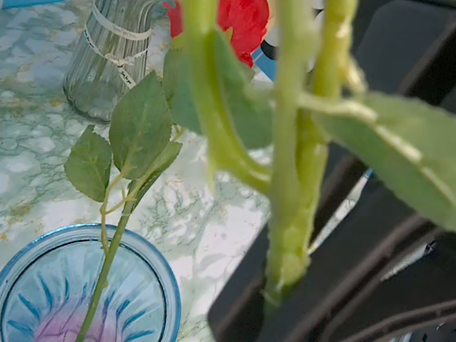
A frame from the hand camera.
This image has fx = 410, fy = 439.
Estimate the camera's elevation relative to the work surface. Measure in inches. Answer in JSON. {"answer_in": 18.2}
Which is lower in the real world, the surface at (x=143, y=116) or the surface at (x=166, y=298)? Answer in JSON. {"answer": "surface at (x=166, y=298)"}
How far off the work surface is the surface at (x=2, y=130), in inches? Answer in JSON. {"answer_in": 0.0}
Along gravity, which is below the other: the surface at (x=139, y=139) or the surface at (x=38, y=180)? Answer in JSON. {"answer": "surface at (x=38, y=180)"}
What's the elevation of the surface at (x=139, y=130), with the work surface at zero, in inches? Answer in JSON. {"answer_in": 10.7}
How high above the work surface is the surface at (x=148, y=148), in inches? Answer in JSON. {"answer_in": 10.5}
